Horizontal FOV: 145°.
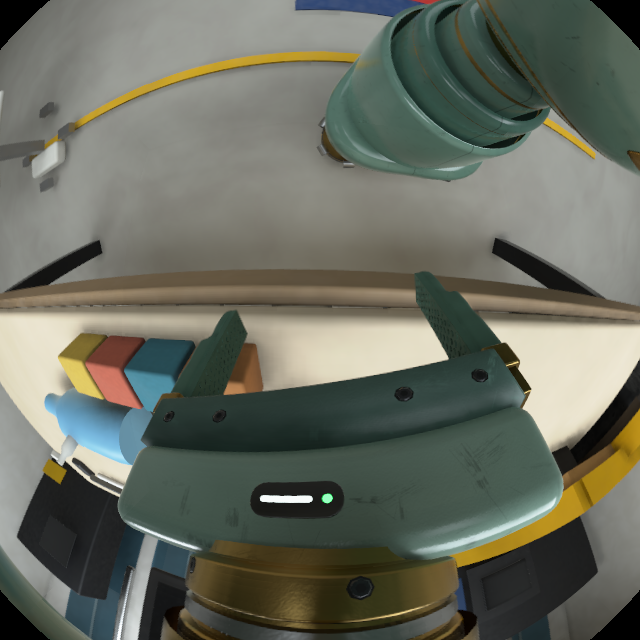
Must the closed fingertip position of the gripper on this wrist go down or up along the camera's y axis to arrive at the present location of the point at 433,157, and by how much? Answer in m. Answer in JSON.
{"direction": "up", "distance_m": 0.298}

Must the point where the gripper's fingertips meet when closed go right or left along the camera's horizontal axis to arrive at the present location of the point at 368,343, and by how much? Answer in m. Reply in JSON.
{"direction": "right", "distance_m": 0.038}

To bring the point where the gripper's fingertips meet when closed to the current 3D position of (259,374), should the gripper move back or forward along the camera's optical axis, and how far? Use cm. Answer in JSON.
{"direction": "forward", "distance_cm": 6.5}

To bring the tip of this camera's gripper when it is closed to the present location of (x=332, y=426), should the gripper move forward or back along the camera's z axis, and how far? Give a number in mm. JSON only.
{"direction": "back", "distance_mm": 98}

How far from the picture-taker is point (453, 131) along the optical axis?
280mm

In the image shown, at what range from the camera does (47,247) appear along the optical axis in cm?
82.1

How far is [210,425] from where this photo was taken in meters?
0.062

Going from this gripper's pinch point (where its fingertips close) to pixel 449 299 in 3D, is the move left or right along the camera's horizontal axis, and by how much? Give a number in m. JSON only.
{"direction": "right", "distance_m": 0.057}

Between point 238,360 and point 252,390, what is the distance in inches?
1.06

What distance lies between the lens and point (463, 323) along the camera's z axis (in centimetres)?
9.0

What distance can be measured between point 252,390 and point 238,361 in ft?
0.087

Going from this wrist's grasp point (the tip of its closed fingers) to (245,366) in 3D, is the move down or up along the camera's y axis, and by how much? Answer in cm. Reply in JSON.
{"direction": "down", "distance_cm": 4.4}

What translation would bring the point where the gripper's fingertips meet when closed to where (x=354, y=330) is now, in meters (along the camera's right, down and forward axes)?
(0.025, 0.018, 0.051)

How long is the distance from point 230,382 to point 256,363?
4.1 centimetres

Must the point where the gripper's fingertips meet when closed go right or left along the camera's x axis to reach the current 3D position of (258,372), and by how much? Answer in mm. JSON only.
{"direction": "left", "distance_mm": 57}

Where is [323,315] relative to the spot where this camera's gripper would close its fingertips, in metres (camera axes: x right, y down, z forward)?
(0.000, 0.006, 0.053)

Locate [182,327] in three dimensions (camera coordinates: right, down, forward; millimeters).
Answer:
(-123, 7, 202)

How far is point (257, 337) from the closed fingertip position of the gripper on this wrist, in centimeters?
8.1

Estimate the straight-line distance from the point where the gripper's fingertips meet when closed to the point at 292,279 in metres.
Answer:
0.088

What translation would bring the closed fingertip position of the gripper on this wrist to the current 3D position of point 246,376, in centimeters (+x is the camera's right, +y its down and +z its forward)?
(-5.7, 5.1, 2.4)
